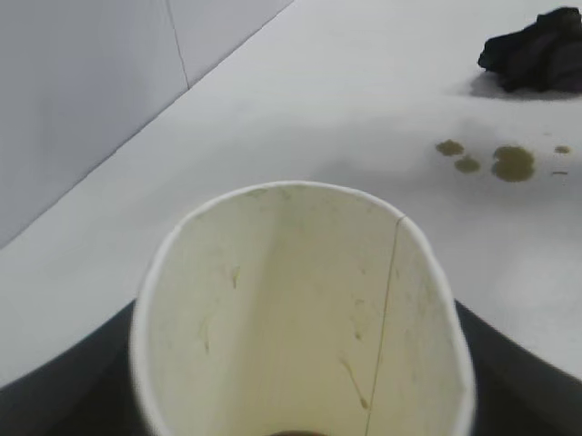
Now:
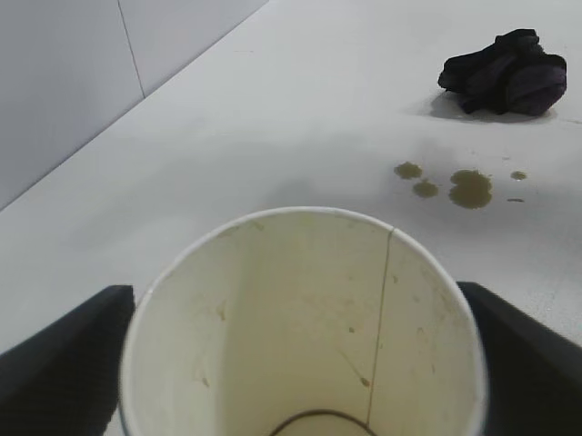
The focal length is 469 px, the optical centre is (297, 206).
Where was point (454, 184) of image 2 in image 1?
[496, 160]
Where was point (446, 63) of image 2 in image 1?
[486, 43]
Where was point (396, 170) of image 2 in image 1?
[437, 147]
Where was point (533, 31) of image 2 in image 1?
[575, 10]
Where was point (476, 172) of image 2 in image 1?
[518, 147]
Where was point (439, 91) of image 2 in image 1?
[479, 71]
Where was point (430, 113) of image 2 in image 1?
[470, 92]
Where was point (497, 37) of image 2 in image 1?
[539, 16]
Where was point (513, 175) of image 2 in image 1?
[557, 150]
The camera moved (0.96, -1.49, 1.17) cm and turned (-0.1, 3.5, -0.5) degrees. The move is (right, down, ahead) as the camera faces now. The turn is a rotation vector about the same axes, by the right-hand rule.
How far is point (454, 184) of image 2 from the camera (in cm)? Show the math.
Match in image 1: (496, 160)
Lens distortion: small
Without the rotation = (496, 160) rotated by (0.1, -3.5, 0.5) degrees = (463, 162)
Parallax in y = 162 - 184 = -22 px
Pixels from centre = 162 - 206 = -44 px
Depth = (focal length * move down - pixels from centre * move ahead) / parallax = (469 * (-1.49) - (-44) * 1.17) / (-22) = (-698.81 - (-51.48)) / (-22) = -647.33 / (-22) = 29.4 cm
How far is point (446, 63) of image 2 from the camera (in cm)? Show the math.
Match in image 1: (486, 43)
Lens distortion: small
Without the rotation = (486, 43) rotated by (0.1, -3.5, 0.5) degrees = (455, 47)
Parallax in y = 47 - 63 = -16 px
Pixels from centre = 47 - 206 = -159 px
Depth = (focal length * move down - pixels from centre * move ahead) / parallax = (469 * (-1.49) - (-159) * 1.17) / (-16) = (-698.81 - (-186.03)) / (-16) = -512.78 / (-16) = 32.0 cm
